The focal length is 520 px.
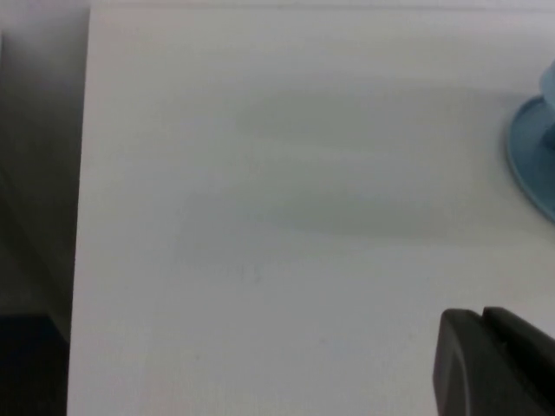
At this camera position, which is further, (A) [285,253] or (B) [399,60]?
(B) [399,60]

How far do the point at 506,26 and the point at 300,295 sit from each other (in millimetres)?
431

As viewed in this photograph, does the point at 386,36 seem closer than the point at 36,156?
Yes

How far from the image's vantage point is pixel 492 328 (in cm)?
9.9

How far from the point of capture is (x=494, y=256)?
410mm

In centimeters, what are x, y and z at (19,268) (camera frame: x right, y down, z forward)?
(-45.7, 9.6, 94.9)

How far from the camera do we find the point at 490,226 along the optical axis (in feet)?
1.403

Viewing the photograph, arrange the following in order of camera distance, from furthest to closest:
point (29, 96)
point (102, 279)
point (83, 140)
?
point (29, 96) > point (83, 140) > point (102, 279)

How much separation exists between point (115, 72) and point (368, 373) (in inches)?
13.73

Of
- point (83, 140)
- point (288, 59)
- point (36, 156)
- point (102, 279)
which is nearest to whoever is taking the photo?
point (102, 279)

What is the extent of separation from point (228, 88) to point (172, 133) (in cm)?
7.9

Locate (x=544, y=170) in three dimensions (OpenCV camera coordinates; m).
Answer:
(0.233, -0.039, 0.456)

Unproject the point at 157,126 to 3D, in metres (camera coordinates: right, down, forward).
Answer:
(-0.102, -0.078, 0.457)

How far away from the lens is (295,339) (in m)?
0.356

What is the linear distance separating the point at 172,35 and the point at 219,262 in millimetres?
267

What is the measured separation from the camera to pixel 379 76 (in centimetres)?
52.8

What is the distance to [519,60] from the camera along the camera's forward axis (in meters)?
0.567

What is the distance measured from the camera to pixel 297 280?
0.382m

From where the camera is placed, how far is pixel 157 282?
0.370 m

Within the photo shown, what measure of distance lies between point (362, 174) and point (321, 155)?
4.0 cm

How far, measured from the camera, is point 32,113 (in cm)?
65.4

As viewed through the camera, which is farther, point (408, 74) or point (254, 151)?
point (408, 74)

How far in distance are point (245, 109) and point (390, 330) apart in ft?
0.779
